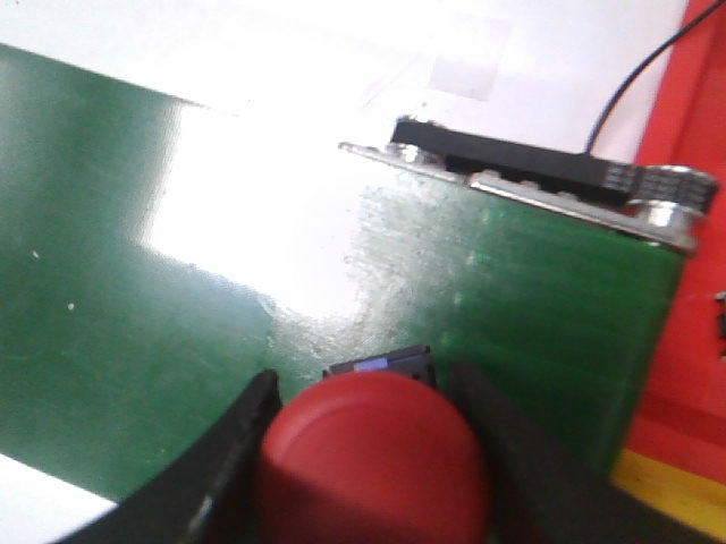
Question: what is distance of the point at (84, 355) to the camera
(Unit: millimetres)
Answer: around 210 mm

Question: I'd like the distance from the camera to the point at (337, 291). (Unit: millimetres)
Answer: around 200 mm

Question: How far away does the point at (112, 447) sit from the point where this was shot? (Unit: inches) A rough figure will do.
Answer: around 8 in

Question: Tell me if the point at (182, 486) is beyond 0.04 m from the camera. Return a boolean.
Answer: true

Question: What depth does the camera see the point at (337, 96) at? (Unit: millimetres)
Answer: around 283 mm

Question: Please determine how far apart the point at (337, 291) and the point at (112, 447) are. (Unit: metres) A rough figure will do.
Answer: around 0.10 m

